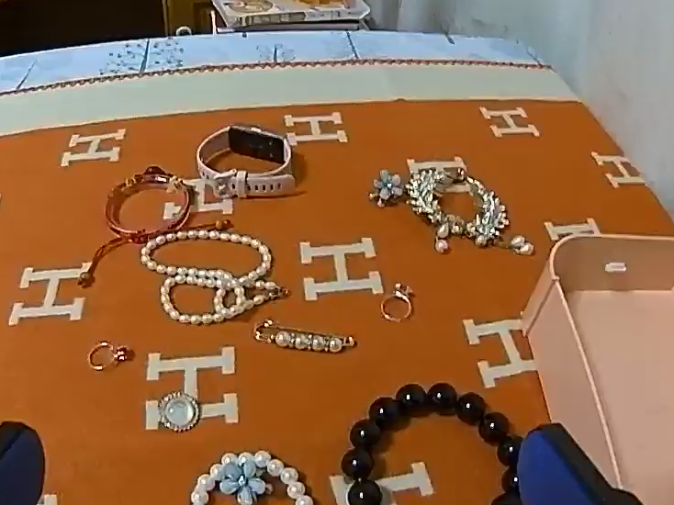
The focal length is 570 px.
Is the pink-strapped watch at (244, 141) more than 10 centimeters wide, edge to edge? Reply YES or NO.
NO.
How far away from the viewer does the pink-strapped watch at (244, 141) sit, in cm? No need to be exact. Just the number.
40
